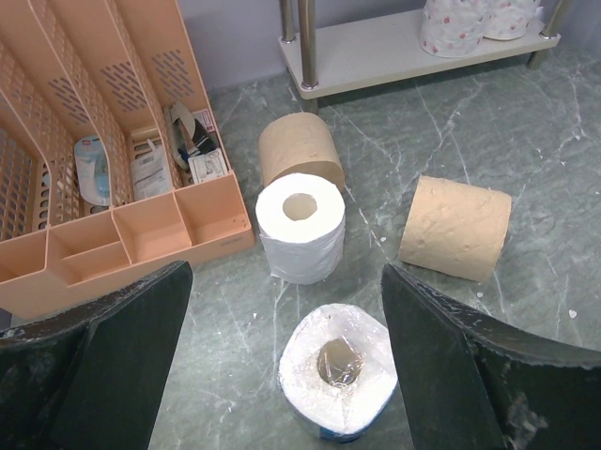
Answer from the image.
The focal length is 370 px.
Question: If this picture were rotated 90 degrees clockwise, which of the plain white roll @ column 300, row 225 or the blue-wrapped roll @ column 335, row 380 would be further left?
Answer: the blue-wrapped roll

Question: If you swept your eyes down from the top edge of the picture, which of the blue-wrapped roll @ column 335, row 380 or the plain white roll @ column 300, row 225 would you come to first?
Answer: the plain white roll

